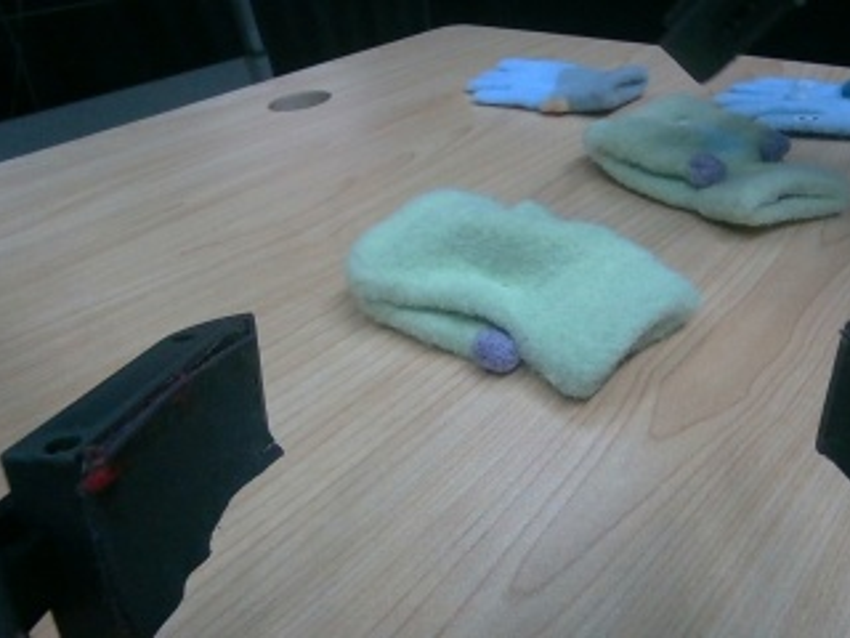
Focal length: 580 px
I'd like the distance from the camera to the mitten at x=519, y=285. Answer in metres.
The depth is 0.194 m.
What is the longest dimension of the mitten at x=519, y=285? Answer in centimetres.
Probably 10.9 cm.
